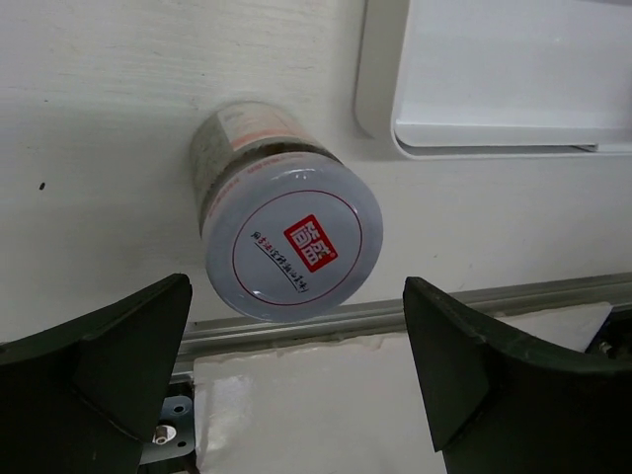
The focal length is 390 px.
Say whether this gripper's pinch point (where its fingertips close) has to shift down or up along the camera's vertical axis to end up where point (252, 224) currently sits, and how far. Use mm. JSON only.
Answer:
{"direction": "up", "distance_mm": 22}

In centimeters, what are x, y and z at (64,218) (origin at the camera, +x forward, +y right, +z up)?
(19.0, -12.1, 1.1)

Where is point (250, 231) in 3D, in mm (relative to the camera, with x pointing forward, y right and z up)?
(117, -17, 3)

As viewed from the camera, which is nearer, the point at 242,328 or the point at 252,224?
the point at 252,224

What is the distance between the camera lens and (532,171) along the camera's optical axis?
27.1cm

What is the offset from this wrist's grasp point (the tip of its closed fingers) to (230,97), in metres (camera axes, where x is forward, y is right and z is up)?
(0.036, -0.032, 0.086)

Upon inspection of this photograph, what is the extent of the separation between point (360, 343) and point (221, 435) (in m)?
0.131

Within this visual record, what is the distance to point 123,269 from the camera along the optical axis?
0.701ft

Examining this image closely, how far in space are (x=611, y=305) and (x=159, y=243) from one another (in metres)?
0.439

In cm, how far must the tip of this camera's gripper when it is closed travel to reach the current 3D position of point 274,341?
14.1

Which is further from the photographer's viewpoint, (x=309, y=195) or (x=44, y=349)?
(x=309, y=195)

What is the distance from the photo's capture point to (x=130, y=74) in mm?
168

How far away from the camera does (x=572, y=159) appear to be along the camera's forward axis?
0.909ft

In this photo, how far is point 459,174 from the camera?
0.252m

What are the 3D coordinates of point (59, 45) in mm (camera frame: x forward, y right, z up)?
(156, -101, 79)

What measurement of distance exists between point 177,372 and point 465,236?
22.6cm

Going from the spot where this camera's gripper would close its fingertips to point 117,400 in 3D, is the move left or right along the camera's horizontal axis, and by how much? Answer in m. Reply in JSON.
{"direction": "left", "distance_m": 0.043}

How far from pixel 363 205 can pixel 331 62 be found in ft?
0.335

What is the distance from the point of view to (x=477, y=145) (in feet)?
0.675

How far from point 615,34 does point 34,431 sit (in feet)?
1.064

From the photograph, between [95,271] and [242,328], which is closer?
[95,271]

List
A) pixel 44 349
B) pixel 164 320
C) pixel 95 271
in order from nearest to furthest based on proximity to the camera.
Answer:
1. pixel 44 349
2. pixel 164 320
3. pixel 95 271

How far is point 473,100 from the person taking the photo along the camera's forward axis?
0.733ft

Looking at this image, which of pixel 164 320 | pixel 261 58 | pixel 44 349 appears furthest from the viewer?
pixel 261 58

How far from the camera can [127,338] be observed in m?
0.102

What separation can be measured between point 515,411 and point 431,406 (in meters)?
0.053

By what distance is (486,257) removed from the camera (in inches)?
11.87
